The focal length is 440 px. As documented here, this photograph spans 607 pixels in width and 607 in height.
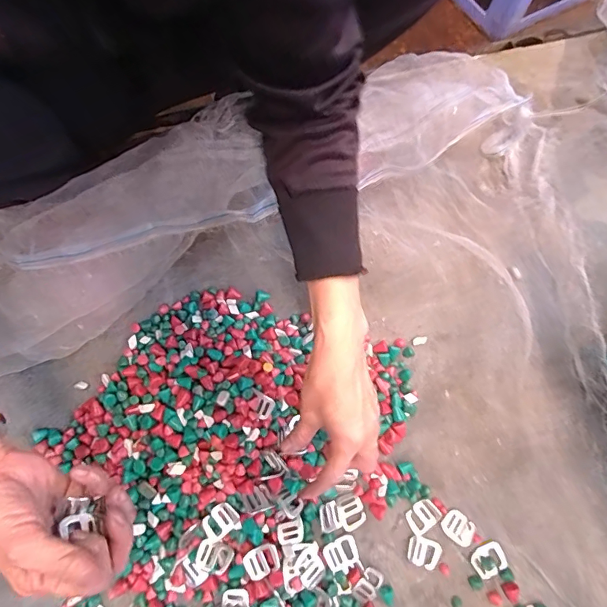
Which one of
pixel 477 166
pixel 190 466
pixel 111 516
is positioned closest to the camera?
pixel 111 516

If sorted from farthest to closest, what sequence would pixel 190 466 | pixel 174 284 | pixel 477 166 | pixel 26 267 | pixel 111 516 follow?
pixel 477 166 > pixel 174 284 > pixel 190 466 > pixel 26 267 > pixel 111 516

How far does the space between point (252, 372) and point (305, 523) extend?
0.157 m

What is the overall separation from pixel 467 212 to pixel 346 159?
0.860 feet

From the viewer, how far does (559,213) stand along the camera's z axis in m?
0.522

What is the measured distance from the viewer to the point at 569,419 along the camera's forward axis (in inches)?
19.46

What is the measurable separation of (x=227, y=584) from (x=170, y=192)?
36.9 cm

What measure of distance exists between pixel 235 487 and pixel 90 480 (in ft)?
0.522

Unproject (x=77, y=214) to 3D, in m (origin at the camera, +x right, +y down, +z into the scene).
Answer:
(-0.200, -0.078, 0.380)

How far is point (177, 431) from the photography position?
16.92 inches

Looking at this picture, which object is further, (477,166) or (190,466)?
(477,166)

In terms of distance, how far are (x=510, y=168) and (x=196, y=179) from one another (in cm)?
41.7

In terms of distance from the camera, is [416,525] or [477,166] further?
[477,166]

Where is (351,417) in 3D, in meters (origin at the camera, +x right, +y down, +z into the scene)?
(0.038, 0.091, 0.354)

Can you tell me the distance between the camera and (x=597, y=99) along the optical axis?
0.647 m

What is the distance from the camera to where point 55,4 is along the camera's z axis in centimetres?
22.6

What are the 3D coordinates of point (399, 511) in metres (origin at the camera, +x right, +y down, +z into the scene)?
(0.097, 0.213, 0.456)

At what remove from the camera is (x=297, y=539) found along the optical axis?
0.424 meters

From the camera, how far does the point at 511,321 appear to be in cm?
51.1

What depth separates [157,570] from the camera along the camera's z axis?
414 millimetres

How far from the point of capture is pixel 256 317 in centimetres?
50.1

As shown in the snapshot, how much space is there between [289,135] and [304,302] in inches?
8.43

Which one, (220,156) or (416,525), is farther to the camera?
(416,525)
